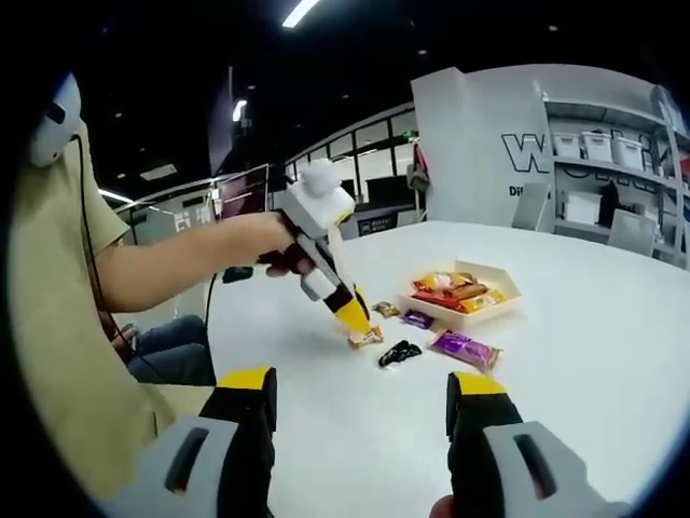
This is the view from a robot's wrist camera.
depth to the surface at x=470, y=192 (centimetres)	228.0
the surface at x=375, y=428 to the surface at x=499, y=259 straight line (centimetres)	52.9
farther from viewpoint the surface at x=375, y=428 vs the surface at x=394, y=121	surface at x=394, y=121
